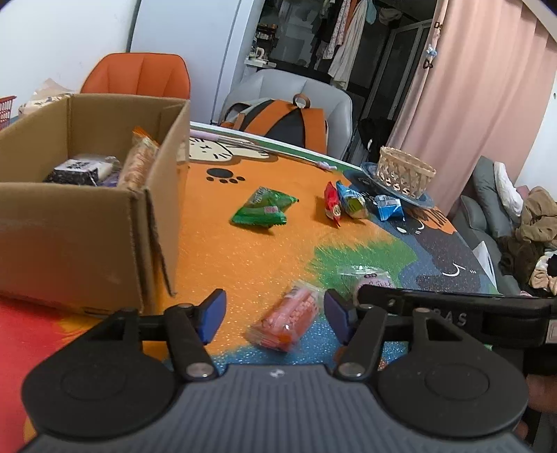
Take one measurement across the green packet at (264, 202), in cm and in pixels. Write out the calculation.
Actual size ≈ 4.1 cm
Edge pixels: (262, 227), (266, 188)
Size in the image = √((266 - 262)² + (227 - 188)²) = 39 px
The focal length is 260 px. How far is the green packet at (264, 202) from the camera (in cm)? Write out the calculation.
Depth = focal length · actual size / size in the image = 260 · 4.1 / 39 = 27.3 cm
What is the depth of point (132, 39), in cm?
79.7
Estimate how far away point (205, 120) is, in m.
1.06
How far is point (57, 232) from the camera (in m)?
0.09
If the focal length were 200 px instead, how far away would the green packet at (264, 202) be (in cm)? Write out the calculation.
Depth = focal length · actual size / size in the image = 200 · 4.1 / 39 = 21.0 cm
